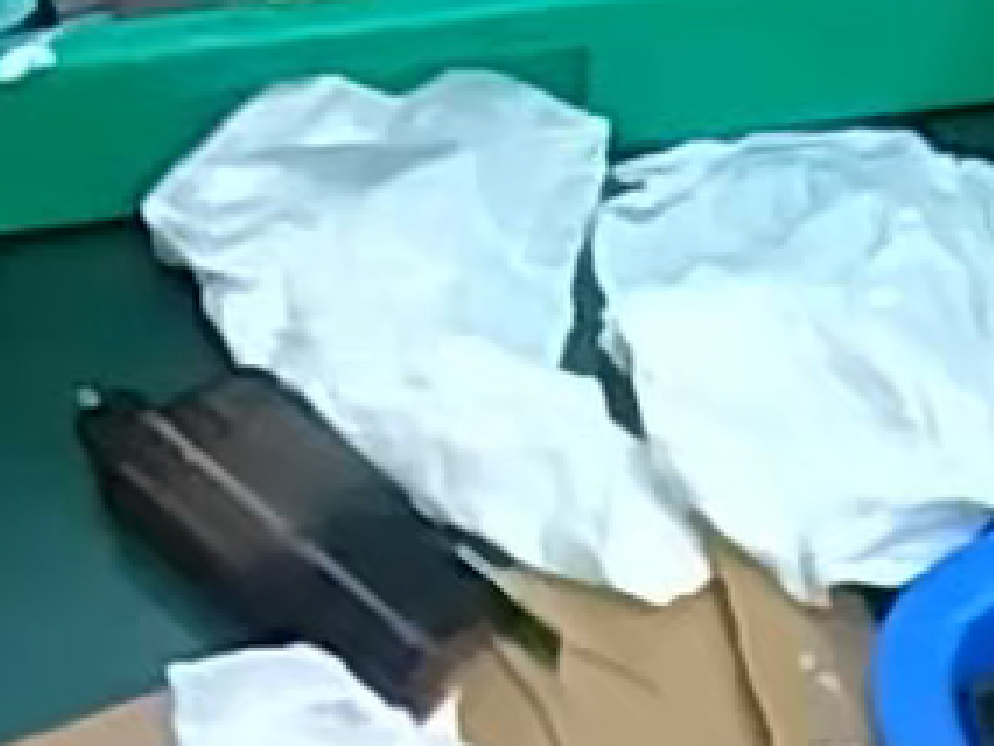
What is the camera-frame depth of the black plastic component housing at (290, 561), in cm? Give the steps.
Edge pixels: (90, 392), (444, 695)
Actual size parallel to the image plane ≈ 8.7 cm
Size in the image = sqrt((444 - 90)^2 + (695 - 392)^2) = 466 px
Focal length ≈ 2670 px
Distance from the camera = focal length * actual size / size in the image = 2670 * 8.7 / 466 = 49.8 cm
